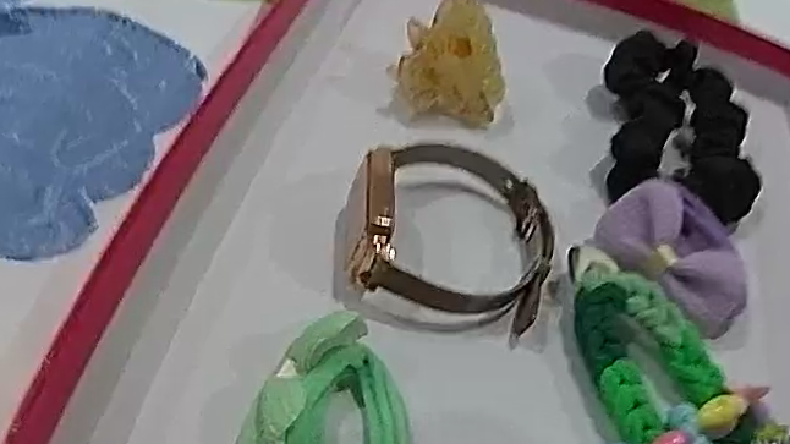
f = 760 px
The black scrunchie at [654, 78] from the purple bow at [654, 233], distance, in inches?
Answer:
~3.1 inches
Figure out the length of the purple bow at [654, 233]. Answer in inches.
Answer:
~1.9 inches
